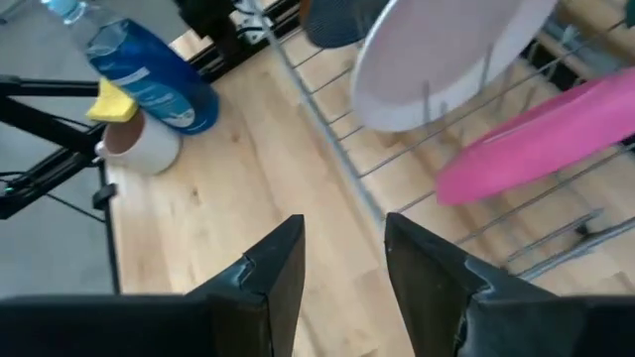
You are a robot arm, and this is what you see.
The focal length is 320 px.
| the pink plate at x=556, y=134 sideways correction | 14.4 centimeters right |
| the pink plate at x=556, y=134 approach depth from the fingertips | 10.6 centimeters |
